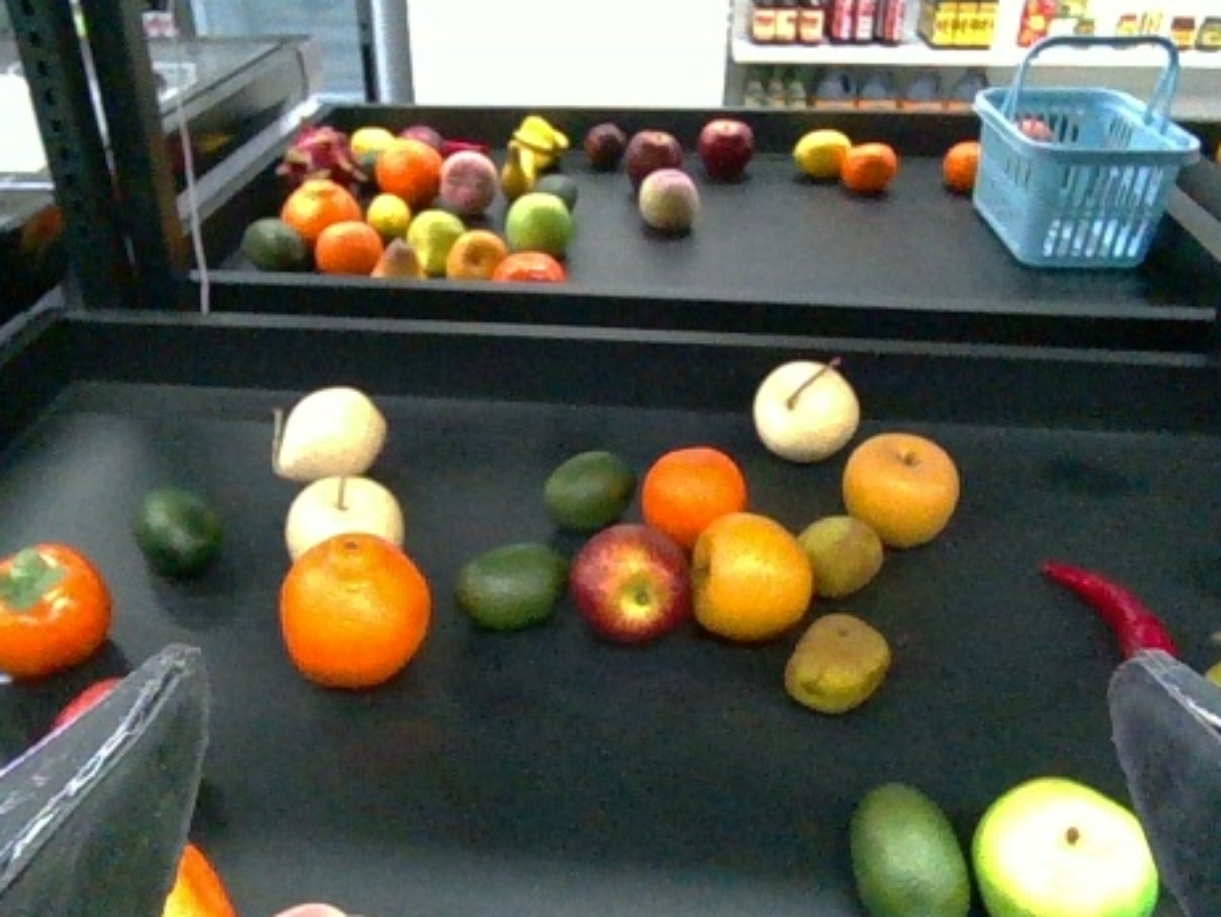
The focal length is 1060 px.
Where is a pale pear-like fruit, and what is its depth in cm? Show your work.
Location: (334, 432)
Edge pixels: (276, 433), (384, 433)
Size in pixels = 384 − 276 = 108 px
Real size ≈ 9.1 cm
Distance from the camera = focal length × real size ÷ size in pixels = 1060 × 9.1 ÷ 108 = 89.3 cm
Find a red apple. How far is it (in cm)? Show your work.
Location: (627, 582)
Edge pixels: (578, 609), (685, 555)
Size in pixels = √((685 − 578)² + (609 − 555)²) = 120 px
Real size ≈ 8.1 cm
Distance from the camera = focal length × real size ÷ size in pixels = 1060 × 8.1 ÷ 120 = 71.5 cm
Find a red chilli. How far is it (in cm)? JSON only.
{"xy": [1132, 622], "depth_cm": 70.1}
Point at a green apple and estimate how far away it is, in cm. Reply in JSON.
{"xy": [1061, 860], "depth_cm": 51.4}
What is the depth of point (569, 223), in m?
1.366
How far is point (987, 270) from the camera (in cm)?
127.8
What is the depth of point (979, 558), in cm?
79.3
